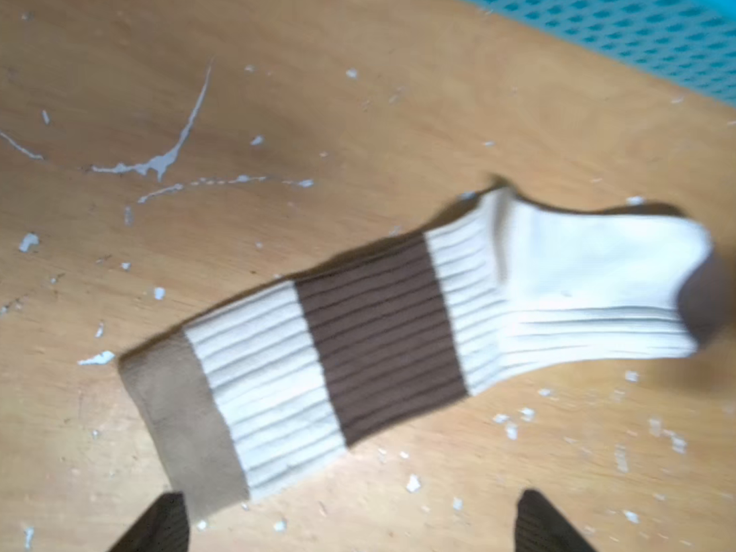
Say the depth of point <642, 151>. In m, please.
Roughly 0.244 m from the viewpoint.
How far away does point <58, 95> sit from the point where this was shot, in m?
Around 0.144 m.
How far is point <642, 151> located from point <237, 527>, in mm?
Roughly 261 mm.
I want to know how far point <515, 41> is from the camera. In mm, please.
206 mm, roughly.
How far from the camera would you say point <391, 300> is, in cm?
It's roughly 20.2 cm from the lens.
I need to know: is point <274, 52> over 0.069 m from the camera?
Yes.
